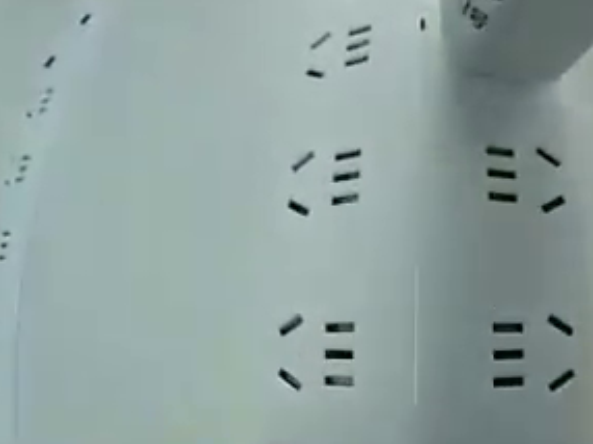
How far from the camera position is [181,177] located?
170 mm

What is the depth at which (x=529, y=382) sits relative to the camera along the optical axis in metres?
0.087

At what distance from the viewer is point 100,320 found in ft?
0.540

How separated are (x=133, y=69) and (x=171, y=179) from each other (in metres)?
0.075

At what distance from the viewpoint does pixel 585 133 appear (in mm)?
126

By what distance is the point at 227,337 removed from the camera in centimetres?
14.4

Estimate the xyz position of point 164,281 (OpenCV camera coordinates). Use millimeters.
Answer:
(-50, 21, 159)

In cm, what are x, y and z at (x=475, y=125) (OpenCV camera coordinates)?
(4.8, -2.7, 11.1)

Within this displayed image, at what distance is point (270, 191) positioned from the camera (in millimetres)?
136

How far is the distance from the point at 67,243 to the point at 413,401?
0.539 ft

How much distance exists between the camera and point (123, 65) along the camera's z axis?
208mm

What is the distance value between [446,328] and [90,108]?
0.200 metres

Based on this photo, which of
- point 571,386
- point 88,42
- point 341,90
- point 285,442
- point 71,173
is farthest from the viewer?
point 88,42

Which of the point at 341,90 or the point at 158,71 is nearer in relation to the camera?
the point at 341,90

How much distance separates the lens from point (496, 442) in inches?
3.32

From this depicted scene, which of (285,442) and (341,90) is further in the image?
(341,90)

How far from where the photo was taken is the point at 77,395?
0.160 metres

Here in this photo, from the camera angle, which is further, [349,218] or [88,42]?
[88,42]

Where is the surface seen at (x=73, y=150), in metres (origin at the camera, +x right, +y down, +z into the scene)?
(-0.115, -0.037, 0.200)

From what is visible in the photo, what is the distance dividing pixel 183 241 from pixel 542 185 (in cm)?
12.3

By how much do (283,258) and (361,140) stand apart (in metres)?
0.040

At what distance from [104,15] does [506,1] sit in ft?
0.797

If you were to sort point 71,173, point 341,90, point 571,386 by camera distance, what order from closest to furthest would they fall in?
point 571,386 < point 341,90 < point 71,173
